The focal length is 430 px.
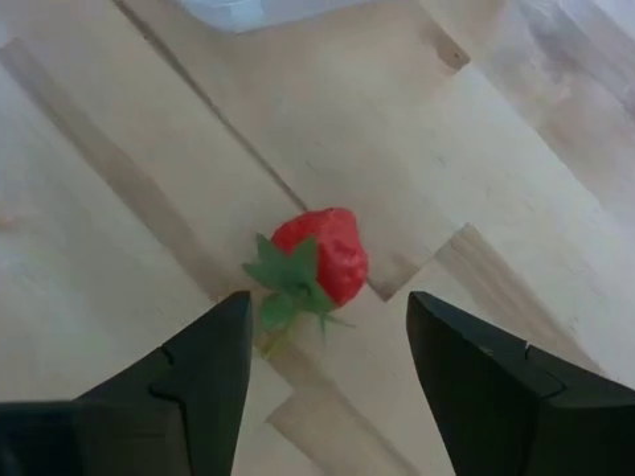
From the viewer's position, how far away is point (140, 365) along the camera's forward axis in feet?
0.215

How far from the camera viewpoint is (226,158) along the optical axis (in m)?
0.150

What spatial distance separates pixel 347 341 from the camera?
15.2 cm

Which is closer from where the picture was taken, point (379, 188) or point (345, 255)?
point (345, 255)

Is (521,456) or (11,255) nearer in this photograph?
(521,456)

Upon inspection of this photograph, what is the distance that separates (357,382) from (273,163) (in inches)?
3.26

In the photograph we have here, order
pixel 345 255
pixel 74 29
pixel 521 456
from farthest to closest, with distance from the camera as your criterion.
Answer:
pixel 74 29 > pixel 345 255 > pixel 521 456

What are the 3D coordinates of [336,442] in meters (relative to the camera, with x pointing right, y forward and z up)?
(0.007, 0.150, -0.071)

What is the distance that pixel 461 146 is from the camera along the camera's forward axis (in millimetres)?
163

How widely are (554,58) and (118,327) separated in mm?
191

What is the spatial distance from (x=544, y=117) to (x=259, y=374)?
0.472ft

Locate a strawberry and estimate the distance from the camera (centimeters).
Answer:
(323, 259), 12.4 centimeters

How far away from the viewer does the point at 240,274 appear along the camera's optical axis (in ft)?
0.487

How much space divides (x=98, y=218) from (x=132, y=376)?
0.322 ft

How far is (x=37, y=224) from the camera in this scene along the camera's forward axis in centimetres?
14.1

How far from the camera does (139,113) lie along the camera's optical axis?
5.80 inches

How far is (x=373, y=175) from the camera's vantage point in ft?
0.516

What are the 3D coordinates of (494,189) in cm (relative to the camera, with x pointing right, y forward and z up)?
(6.6, 16.3, 1.8)
